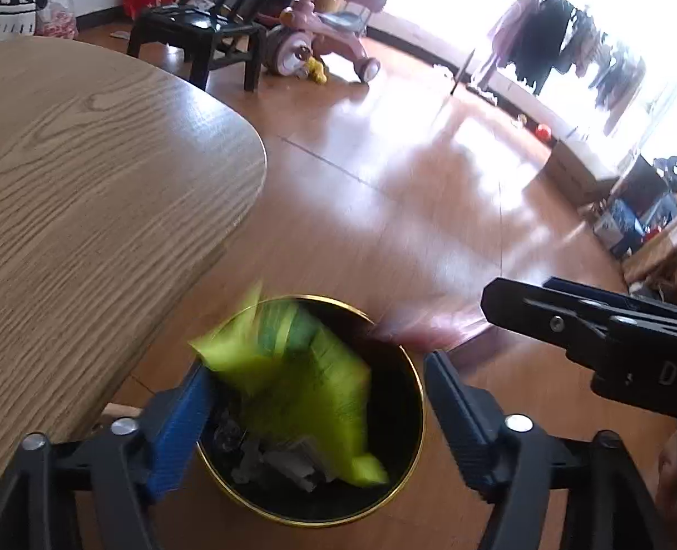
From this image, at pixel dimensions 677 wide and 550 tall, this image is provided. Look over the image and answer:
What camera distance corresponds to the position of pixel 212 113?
8.02 inches

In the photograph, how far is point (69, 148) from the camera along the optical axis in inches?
5.59

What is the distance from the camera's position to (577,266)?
51.28 inches

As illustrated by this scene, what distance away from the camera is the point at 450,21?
7.164 ft

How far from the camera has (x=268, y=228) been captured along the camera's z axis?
0.752 metres

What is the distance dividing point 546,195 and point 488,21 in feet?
5.403

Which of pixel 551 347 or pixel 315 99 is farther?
pixel 315 99

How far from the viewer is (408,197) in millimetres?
1034

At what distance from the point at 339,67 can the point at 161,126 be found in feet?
5.857

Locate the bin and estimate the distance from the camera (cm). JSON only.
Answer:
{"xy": [408, 470], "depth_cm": 29.0}

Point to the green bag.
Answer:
(293,381)

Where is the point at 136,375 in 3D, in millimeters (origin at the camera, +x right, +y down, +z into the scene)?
(-323, 165, 465)

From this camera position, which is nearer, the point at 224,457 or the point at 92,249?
the point at 92,249

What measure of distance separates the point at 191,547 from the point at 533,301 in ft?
1.726

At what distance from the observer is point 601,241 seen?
1.709 meters

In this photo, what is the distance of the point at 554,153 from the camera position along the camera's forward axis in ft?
5.960

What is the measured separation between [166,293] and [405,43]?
3.200m

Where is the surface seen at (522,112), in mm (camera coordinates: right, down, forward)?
(1700, -1457, 2527)

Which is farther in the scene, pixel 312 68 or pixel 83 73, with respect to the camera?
pixel 312 68

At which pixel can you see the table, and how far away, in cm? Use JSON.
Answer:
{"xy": [38, 214], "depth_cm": 11.4}
